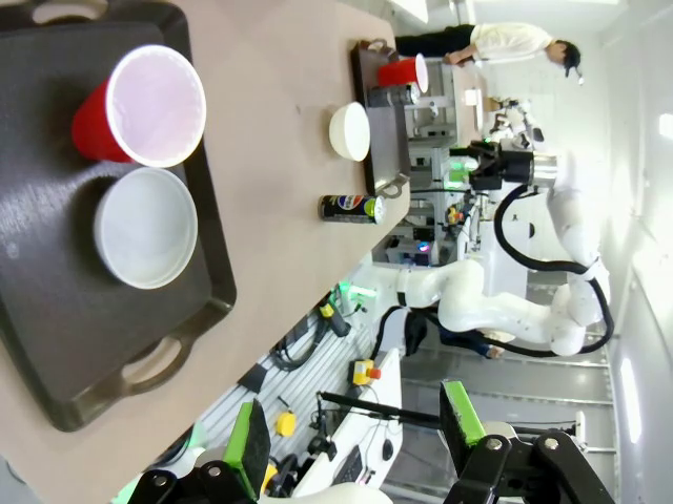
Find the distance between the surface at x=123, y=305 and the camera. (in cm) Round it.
approximately 37 cm
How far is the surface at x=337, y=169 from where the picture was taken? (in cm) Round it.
approximately 77 cm
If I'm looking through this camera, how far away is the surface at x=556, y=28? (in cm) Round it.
approximately 354 cm
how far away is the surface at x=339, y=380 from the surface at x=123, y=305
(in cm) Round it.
approximately 99 cm
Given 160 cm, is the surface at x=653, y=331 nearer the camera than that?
no
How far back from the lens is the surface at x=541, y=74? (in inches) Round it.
approximately 157 in
